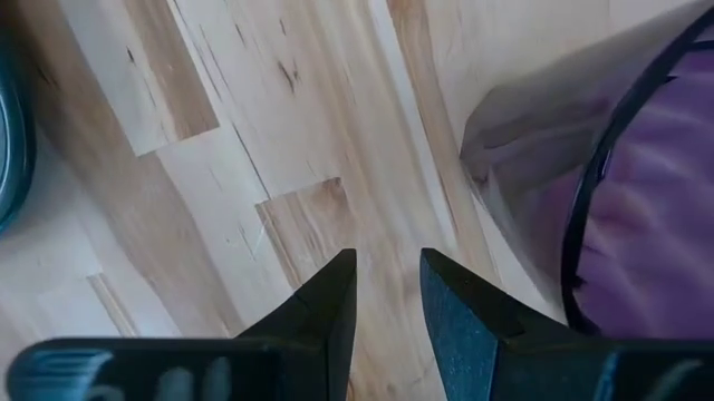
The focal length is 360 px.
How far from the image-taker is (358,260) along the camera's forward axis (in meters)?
0.185

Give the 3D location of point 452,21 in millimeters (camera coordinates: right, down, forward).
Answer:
(40, -79, 155)

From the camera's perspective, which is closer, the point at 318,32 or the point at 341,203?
the point at 318,32

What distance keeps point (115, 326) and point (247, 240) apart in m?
0.091

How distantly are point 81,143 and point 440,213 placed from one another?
0.174 meters

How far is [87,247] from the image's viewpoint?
182 mm

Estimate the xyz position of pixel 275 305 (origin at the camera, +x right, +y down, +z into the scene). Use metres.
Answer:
(-0.045, 0.054, 0.191)

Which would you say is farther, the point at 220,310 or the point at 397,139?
the point at 220,310

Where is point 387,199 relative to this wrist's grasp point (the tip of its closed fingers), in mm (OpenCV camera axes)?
(3, -21, 67)

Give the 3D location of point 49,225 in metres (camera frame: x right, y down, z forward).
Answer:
(-0.155, 0.011, 0.179)

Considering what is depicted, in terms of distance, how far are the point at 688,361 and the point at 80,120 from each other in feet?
0.705

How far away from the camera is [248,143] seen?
16.9 cm

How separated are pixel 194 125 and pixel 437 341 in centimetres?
14.2

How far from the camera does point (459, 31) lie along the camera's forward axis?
0.513 ft

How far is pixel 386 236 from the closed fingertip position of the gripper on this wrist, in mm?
72

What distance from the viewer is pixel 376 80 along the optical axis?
16.2 cm

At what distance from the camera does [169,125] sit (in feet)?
0.546

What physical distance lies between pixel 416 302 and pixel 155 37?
17.7 cm

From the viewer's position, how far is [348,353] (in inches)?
3.30

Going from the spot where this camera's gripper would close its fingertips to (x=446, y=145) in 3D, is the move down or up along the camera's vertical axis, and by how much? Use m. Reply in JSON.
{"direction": "up", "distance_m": 0.046}

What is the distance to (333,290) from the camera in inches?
2.99

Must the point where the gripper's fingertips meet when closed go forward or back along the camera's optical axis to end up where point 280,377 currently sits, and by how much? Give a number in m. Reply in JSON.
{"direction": "back", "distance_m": 0.074}

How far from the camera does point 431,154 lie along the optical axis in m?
0.170

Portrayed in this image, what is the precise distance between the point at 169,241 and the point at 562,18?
0.692ft
